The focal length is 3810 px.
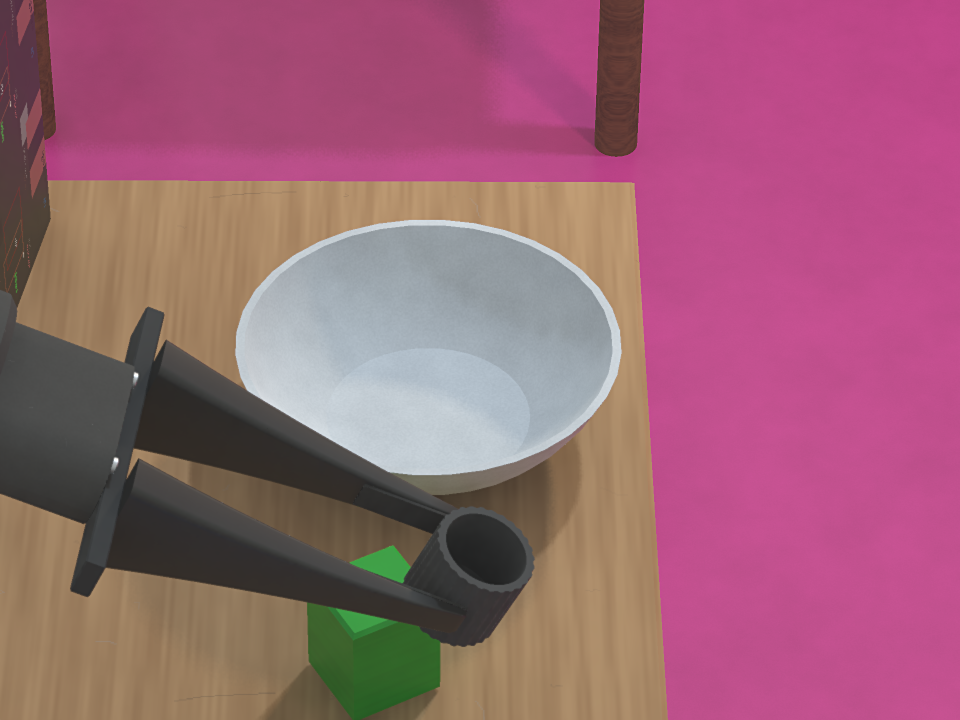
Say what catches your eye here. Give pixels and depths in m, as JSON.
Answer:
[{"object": "block", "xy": [372, 650], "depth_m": 1.202}]

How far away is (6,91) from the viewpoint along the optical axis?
131.6 centimetres

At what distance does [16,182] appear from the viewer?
1.345 m

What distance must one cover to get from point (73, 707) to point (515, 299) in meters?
0.230

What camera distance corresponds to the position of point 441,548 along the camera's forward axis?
1.106 metres

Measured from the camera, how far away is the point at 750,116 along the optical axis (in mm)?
2508

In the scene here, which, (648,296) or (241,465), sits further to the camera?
(648,296)

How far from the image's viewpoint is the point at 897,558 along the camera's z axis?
86.63 inches

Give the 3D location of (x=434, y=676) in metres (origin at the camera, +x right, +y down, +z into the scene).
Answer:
(-0.015, 0.102, 1.226)

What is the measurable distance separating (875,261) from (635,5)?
0.221 meters

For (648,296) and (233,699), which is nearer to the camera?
(233,699)

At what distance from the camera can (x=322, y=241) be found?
1.340 meters

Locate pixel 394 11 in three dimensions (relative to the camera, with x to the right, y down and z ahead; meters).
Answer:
(-0.058, -0.237, 2.590)

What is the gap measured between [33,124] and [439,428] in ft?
0.611

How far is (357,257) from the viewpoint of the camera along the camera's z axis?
4.413 feet

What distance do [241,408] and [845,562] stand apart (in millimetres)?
1128

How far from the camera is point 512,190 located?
1.423m

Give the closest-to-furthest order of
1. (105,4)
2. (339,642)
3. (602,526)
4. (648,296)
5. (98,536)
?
(98,536) → (339,642) → (602,526) → (648,296) → (105,4)
